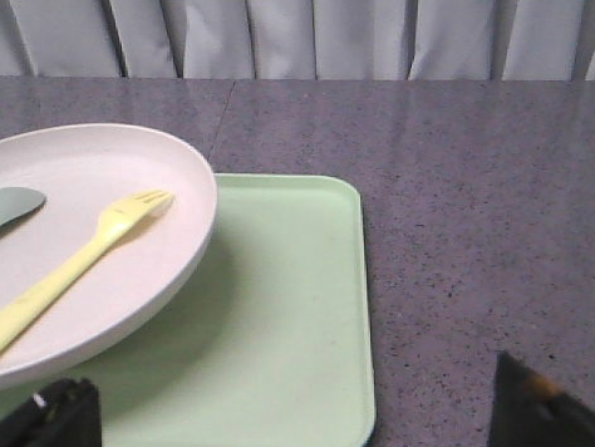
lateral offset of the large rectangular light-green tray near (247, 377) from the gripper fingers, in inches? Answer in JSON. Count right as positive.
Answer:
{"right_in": -0.8}
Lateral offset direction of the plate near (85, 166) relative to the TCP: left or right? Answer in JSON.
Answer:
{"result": "left"}
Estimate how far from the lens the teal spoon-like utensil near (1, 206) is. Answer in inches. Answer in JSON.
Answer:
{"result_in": 17.5}
